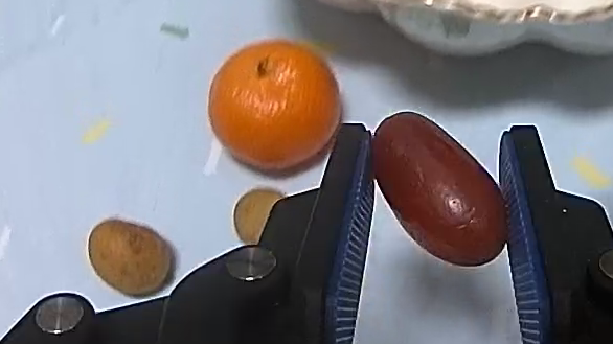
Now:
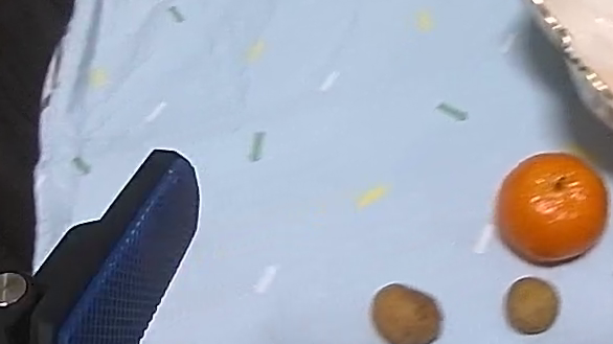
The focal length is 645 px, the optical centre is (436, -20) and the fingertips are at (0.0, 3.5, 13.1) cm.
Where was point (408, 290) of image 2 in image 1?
[121, 223]
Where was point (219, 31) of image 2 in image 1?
out of view
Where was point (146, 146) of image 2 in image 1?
out of view
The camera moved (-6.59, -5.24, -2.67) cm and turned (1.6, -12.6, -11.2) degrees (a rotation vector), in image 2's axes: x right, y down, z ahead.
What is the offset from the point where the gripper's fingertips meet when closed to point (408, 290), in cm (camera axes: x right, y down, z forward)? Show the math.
Same point in image 1: (121, 223)
Lens distortion: too large to triangulate
Depth ≈ 22.8 cm
Right of the camera ≈ -1.1 cm
Down from the camera ≈ 11.9 cm
From the fingertips = (right, down, depth) − fingertips = (-1.1, 11.9, 22.8) − (0.0, 3.5, 13.1) = (-1.1, 8.4, 9.7) cm
Between the fingers? no
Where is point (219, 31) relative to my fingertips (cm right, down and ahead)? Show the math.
Same point in image 1: out of view, so can't triangulate
Depth ≈ 35.6 cm
Right of the camera ≈ -12.5 cm
Down from the camera ≈ 3.0 cm
From the fingertips = (right, down, depth) − fingertips = (-12.5, 3.0, 35.6) − (0.0, 3.5, 13.1) = (-12.5, -0.5, 22.5) cm
Between the fingers? no
